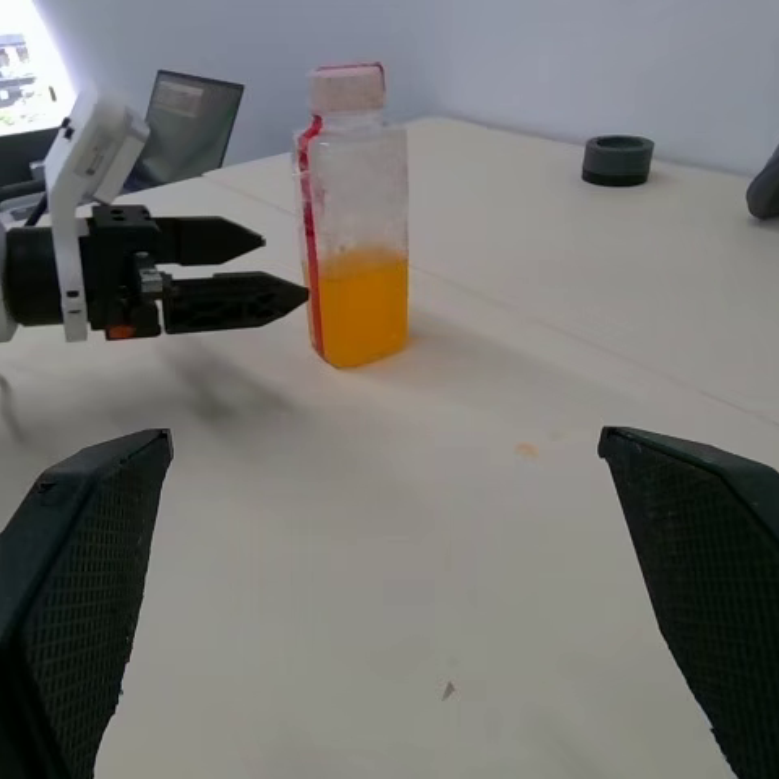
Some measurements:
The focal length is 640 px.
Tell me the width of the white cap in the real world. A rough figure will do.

2 cm, roughly.

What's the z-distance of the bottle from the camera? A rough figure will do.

That's 32 cm.

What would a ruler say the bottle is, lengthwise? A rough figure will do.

That's around 16 cm.

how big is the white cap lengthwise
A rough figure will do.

I make the white cap about 4 cm.

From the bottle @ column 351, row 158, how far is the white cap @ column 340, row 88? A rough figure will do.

Roughly 3 cm in a straight line.

